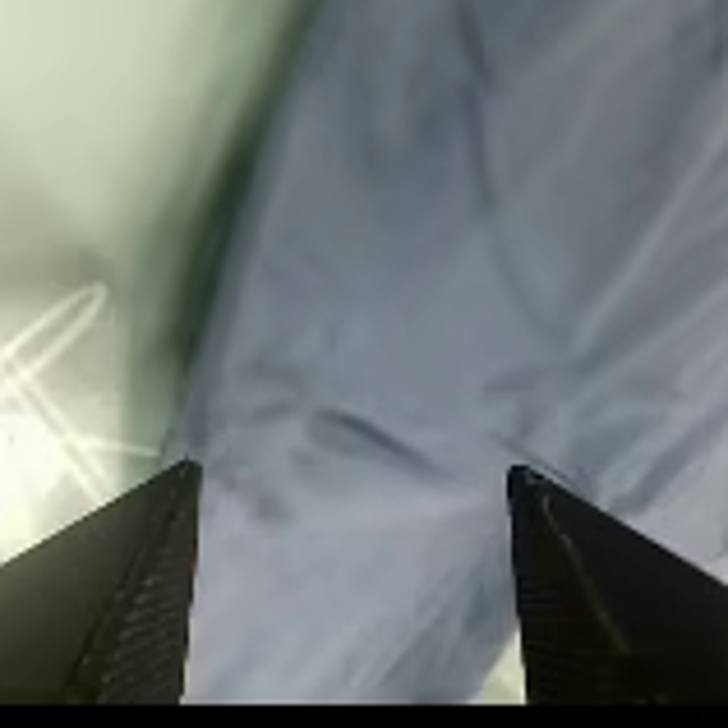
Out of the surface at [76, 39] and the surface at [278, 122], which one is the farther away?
The surface at [278, 122].
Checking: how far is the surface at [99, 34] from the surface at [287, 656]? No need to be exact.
20 cm.
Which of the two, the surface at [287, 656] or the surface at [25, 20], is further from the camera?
The surface at [287, 656].
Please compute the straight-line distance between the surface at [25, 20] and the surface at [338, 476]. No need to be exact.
14 cm.
